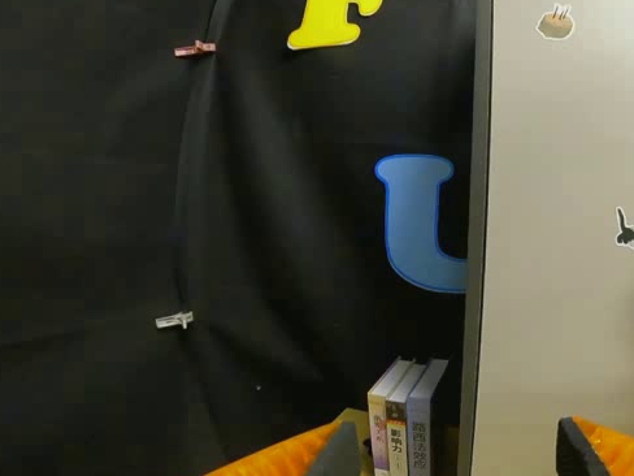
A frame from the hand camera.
* **the pale double-door shoe cabinet at (595, 187) z-depth:** 31.3 cm.
* **farthest of the surface at (121, 249) and the surface at (253, 372):** The surface at (253, 372).
* **the surface at (604, 470) distance from lens:** 8.0 cm.
